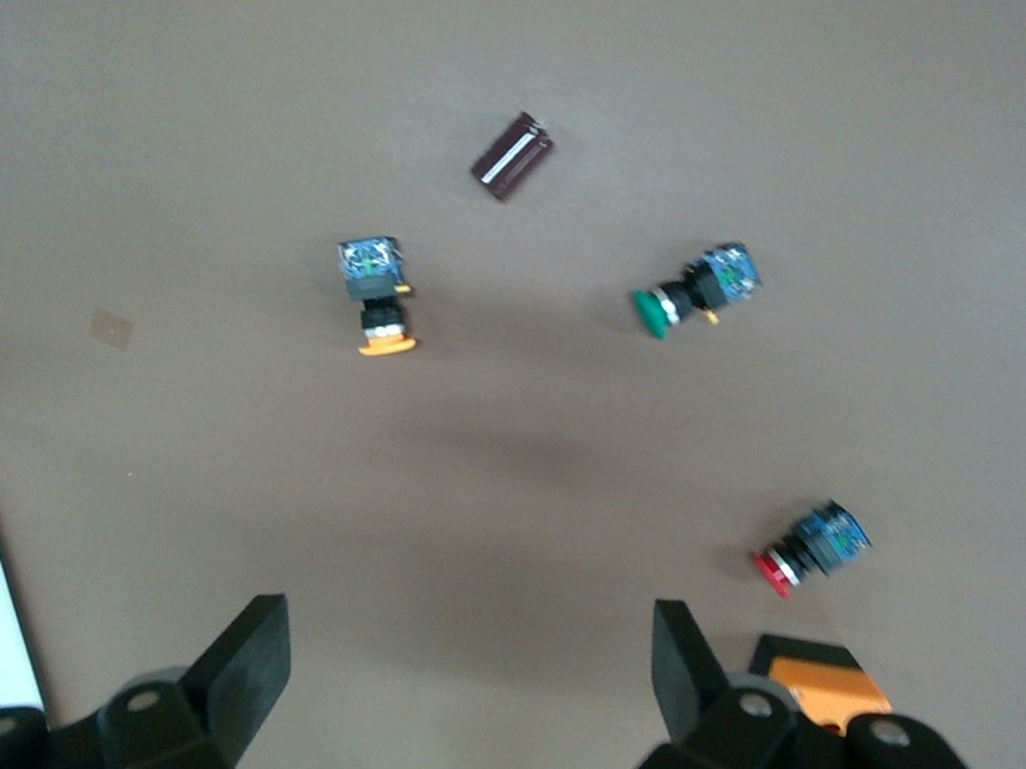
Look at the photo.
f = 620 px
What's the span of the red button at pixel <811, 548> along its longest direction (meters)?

0.077 m.

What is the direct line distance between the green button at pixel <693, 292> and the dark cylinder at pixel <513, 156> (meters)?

~0.149 m

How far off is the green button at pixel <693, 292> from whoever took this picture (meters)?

I'd estimate 0.418 m.

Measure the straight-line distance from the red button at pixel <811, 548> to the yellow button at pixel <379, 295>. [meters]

About 0.365 m.

